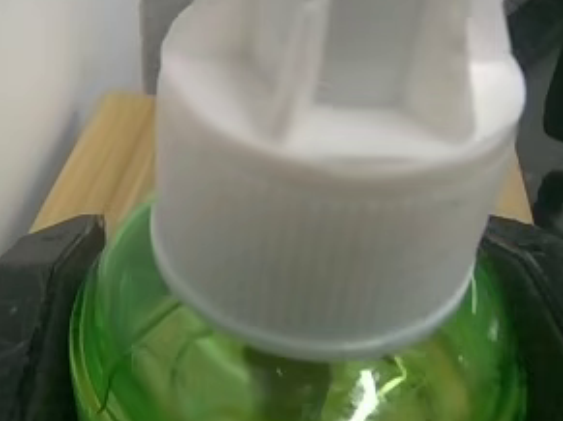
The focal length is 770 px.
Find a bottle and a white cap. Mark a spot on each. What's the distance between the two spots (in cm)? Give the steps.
Bottle: pixel (296, 375), depth ≈ 6.2 cm
White cap: pixel (339, 89), depth ≈ 5.5 cm
Difference in the image plane ≈ 2.3 cm
Depth difference = 6.2 − 5.5 = 0.7 cm
Total distance = √(difference in the image plane² + depth difference²) = √(2.3² + 0.7²) = 2.4 cm
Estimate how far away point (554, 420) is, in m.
0.065
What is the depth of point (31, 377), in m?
0.063
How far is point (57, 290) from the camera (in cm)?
7.2
